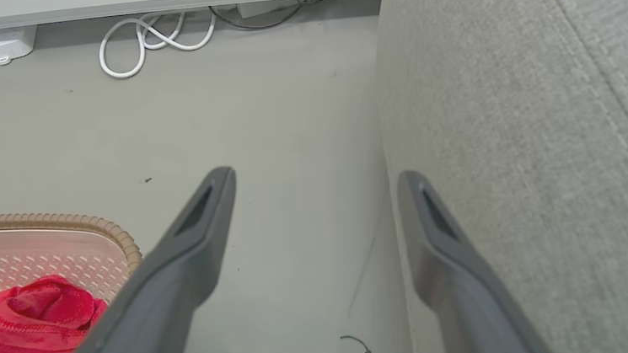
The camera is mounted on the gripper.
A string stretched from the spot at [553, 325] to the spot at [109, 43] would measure 78.9 centimetres.
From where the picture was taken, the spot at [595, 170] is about 11.9 centimetres away.
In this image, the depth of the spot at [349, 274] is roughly 44.5 centimetres.
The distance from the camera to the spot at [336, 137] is 56.0 centimetres.
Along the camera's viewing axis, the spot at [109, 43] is 71.8 centimetres out.
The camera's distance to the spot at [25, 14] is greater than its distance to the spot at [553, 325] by 53.1 centimetres.
